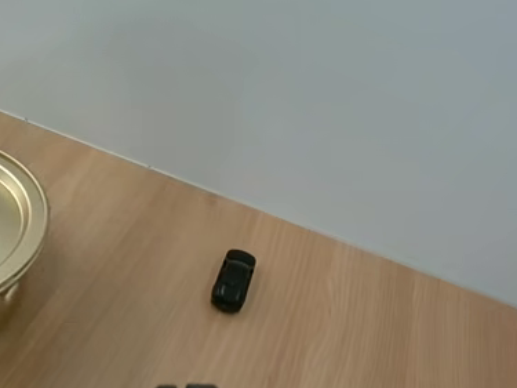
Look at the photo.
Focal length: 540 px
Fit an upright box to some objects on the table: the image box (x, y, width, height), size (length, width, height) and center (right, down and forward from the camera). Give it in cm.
- black toy car: [211, 250, 45, 62], [6.0, 2.7, 2.1], [-2.1, 7.4, 44.3] cm

